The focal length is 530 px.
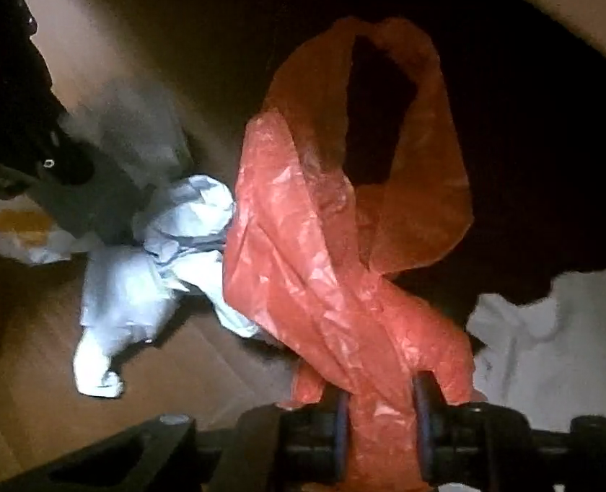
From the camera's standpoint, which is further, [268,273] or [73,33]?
[73,33]

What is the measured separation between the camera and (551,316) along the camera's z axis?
0.784ft

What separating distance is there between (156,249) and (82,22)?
0.701 feet

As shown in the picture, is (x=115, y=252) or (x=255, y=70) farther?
(x=255, y=70)

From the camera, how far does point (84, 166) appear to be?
23.0 cm

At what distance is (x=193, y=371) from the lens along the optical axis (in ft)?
0.885

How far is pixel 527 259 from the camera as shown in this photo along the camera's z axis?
253mm

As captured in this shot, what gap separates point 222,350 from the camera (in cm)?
27.0

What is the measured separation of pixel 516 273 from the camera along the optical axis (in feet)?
0.826

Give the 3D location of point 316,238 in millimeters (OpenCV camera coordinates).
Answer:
(4, -2, 153)

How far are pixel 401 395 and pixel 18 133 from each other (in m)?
0.158

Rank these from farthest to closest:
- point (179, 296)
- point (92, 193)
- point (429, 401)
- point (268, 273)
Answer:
point (179, 296), point (92, 193), point (268, 273), point (429, 401)

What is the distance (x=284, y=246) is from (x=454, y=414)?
73 millimetres

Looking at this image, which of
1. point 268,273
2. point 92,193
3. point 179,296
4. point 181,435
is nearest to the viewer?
point 181,435

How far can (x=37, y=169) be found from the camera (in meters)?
0.188

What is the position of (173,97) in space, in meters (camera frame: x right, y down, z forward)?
(-0.081, -0.090, 0.315)

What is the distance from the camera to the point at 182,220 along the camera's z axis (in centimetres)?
24.8

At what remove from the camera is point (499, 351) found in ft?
0.762

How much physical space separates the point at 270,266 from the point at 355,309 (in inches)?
1.11

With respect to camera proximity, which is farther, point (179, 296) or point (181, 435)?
point (179, 296)

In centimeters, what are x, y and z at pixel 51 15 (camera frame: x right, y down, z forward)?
(-20.3, -17.8, 36.3)

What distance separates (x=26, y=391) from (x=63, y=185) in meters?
0.142

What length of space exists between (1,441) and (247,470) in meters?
0.282
